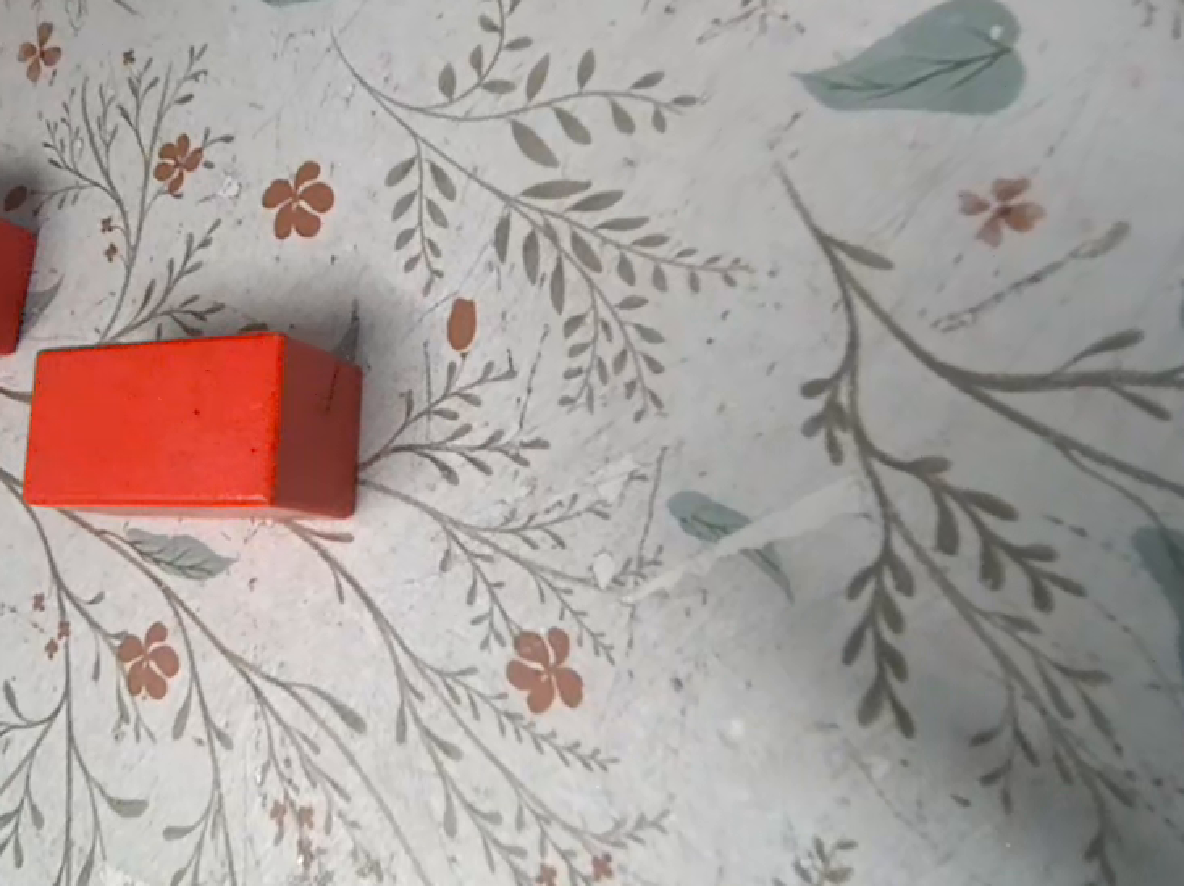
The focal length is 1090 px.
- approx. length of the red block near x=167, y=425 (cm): 6.4
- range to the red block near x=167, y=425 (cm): 19.9
